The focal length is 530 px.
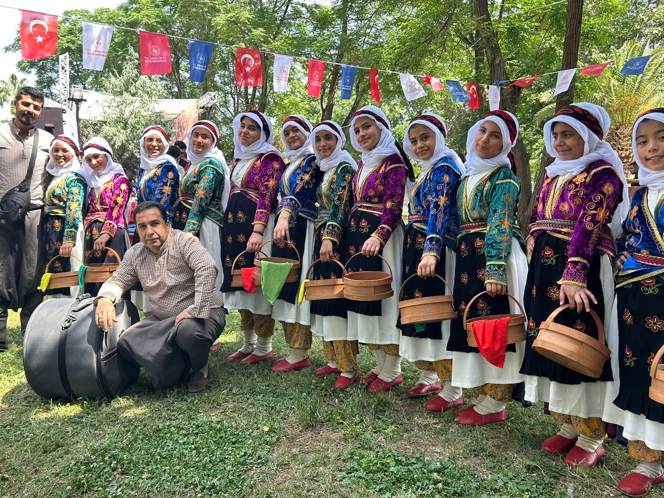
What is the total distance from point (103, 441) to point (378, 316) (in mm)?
2010

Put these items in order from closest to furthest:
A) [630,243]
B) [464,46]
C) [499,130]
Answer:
[630,243] → [499,130] → [464,46]

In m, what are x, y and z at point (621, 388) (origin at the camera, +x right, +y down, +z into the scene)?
(1.51, 0.73, 2.77)

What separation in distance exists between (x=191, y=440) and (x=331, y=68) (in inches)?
651

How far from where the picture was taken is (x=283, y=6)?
65.8 feet

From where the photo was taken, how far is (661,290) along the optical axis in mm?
2642

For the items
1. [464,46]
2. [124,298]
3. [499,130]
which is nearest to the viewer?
[499,130]

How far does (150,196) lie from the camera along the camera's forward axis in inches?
193

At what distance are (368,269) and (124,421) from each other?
1.99 metres

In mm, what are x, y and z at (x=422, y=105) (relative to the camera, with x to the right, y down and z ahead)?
(2917, -4625, 16931)

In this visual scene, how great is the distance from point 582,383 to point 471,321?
688 millimetres

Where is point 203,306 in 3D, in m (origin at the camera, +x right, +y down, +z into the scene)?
(-0.93, 0.41, 3.82)

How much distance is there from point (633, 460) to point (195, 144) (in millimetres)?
4091

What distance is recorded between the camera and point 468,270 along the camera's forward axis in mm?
3445

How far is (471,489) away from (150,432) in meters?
1.98

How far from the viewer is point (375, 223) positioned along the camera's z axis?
393 centimetres

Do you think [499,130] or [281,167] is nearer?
[499,130]

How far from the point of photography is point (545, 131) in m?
3.18

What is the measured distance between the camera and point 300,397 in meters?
3.89

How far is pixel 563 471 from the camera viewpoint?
294cm

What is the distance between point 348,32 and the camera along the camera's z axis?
16777mm

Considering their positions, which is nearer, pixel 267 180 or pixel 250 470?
pixel 250 470
